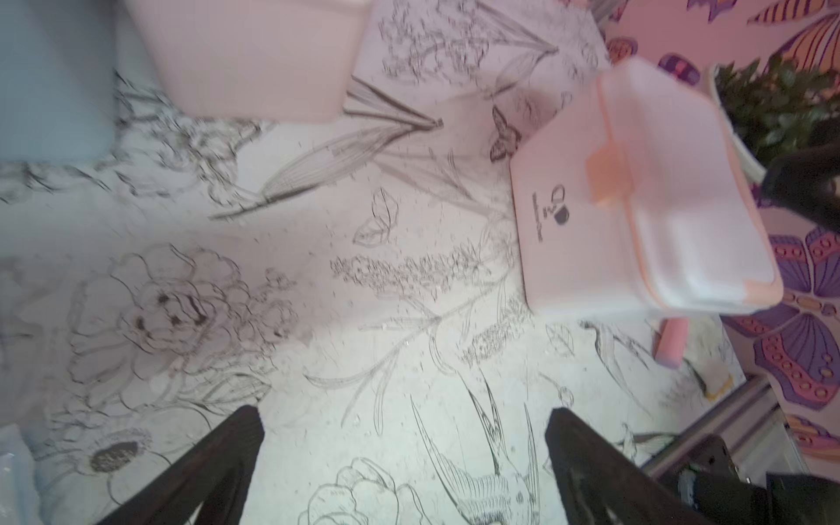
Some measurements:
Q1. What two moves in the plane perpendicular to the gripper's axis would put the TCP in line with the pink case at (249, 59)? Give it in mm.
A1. Left by 112 mm / up by 112 mm.

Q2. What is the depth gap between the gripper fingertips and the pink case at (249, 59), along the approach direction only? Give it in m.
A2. 0.186 m.

